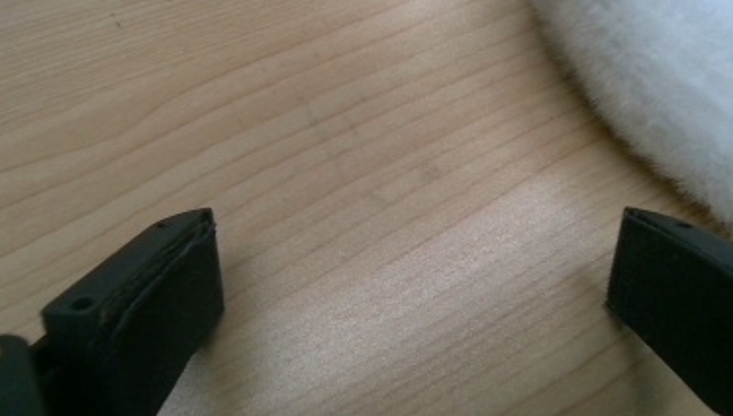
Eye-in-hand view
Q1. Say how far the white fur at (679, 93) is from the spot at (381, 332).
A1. 0.111 meters

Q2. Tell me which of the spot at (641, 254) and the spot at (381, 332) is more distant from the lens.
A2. the spot at (381, 332)

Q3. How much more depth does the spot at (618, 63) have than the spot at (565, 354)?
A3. 0.024 meters

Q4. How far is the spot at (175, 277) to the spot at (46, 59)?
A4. 0.111 meters

